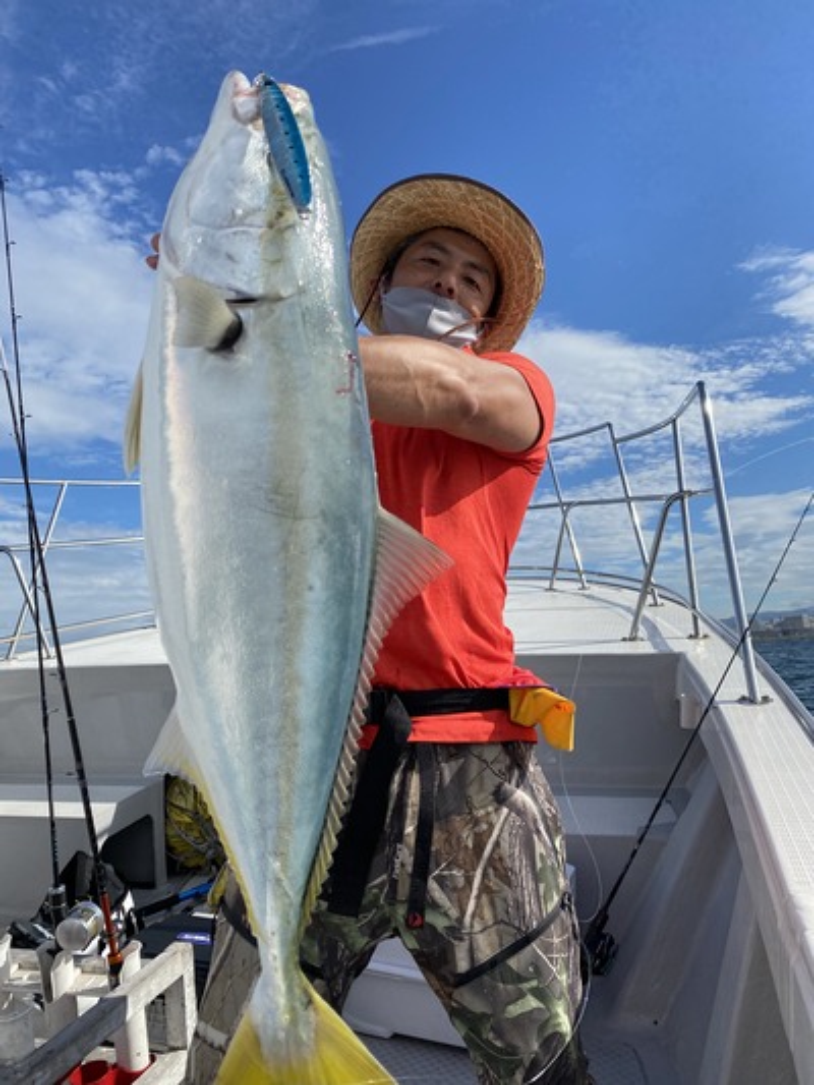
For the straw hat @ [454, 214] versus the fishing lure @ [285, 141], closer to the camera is the fishing lure.
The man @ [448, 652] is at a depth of 1.6 m.
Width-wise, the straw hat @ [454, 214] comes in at 0.3 m.
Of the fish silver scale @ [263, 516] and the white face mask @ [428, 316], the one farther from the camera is the white face mask.
